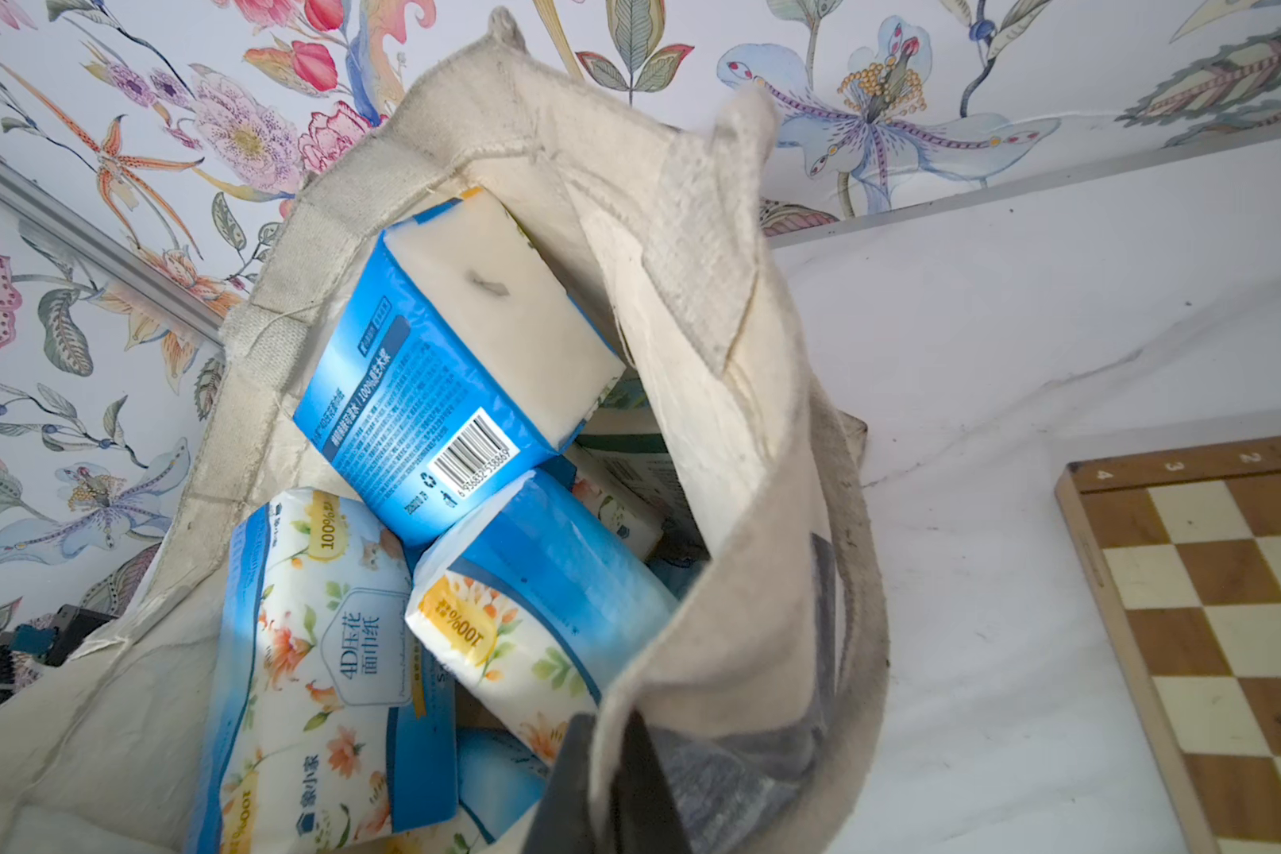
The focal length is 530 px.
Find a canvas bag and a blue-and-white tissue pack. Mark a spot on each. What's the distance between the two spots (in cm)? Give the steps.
Canvas bag: at (34, 825), depth ~ 16.4 cm
Blue-and-white tissue pack: at (463, 374), depth ~ 17.8 cm
Offset across the image ~ 18.4 cm
Depth offset = 17.8 - 16.4 = 1.4 cm
Distance = sqrt(offset across the image**2 + depth offset**2) = sqrt(18.4**2 + 1.4**2) = 18.5 cm
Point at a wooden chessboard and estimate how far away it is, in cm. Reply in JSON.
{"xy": [1225, 539], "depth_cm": 23.0}
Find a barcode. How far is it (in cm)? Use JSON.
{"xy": [479, 450], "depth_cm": 18.6}
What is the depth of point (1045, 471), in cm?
29.8
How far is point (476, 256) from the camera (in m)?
0.187
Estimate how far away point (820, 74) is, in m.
0.391
